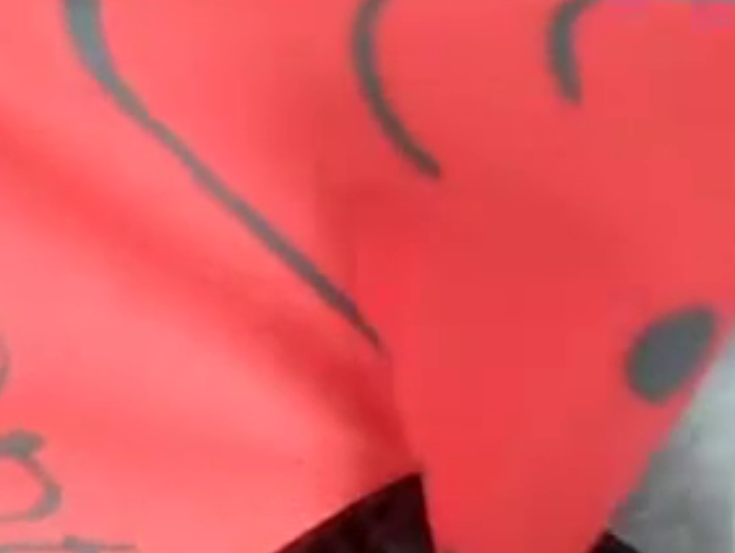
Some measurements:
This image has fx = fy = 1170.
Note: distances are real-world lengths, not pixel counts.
How far does the spot at pixel (139, 460) sit from the spot at pixel (126, 426)?

around 5 millimeters

Along the viewing direction, how far away is the spot at pixel (37, 293)?

around 132 millimeters

Please tell me the depth of the spot at pixel (168, 163) as seen from the camera.

around 126 millimeters

